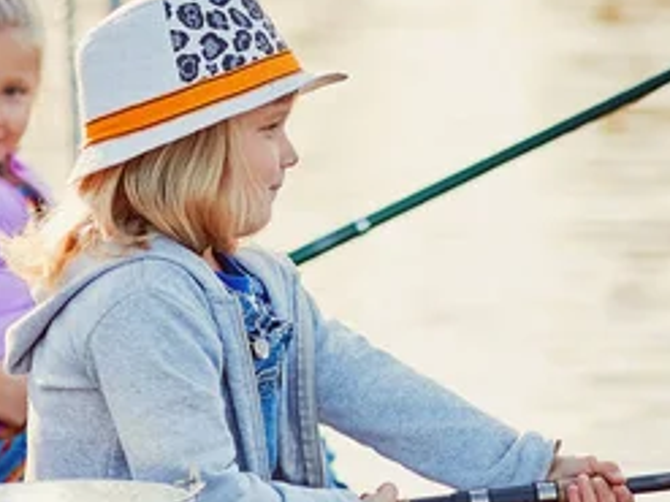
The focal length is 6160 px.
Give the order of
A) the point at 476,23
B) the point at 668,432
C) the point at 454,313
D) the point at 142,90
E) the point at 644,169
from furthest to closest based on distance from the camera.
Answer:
the point at 476,23, the point at 644,169, the point at 454,313, the point at 668,432, the point at 142,90

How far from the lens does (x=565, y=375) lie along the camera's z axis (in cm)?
1638

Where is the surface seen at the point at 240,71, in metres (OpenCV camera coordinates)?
(-0.11, -0.22, 7.47)

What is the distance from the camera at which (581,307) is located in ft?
60.6

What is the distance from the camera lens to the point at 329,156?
25.2 metres

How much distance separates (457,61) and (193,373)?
24.2 m

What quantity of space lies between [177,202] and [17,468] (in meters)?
2.14

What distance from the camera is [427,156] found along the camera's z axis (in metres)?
24.5

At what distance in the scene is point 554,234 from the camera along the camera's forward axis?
21397 millimetres

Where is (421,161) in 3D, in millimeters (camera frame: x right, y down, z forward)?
(341, -352, 24239)

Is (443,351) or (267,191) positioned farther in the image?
(443,351)

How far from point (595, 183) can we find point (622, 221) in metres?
2.00

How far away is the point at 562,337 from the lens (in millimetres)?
17550

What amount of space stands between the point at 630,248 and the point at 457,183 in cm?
1092

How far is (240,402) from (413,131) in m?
18.6

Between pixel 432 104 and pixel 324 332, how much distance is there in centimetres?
1992

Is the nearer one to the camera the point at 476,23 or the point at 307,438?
the point at 307,438

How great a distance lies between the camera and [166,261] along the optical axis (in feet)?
24.5

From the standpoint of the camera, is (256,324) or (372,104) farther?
(372,104)

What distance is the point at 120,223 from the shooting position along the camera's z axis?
7.59 m

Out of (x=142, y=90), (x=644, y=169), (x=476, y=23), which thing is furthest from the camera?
(x=476, y=23)

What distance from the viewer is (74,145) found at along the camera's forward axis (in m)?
13.9

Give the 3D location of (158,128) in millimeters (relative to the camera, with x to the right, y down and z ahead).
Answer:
(-212, -146, 7406)
